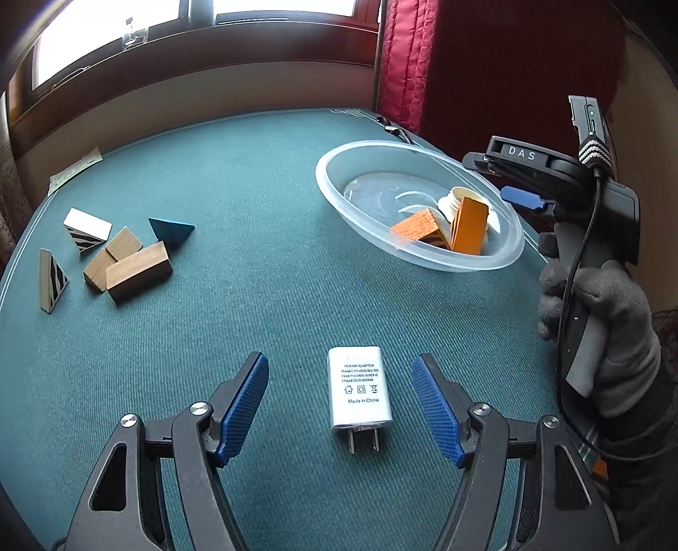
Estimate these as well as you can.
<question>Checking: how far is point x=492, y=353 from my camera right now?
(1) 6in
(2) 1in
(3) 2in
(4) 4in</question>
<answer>1</answer>
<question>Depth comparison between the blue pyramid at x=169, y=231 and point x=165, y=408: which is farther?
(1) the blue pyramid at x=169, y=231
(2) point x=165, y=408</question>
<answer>1</answer>
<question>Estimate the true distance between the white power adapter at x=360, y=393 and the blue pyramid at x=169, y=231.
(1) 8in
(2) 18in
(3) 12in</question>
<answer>1</answer>
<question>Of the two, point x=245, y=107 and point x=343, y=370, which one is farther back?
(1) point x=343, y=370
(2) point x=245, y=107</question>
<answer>2</answer>
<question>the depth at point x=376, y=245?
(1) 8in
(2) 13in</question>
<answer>1</answer>
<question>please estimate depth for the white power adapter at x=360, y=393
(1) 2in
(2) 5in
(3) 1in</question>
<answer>2</answer>
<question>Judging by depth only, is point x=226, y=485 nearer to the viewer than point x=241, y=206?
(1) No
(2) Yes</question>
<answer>2</answer>
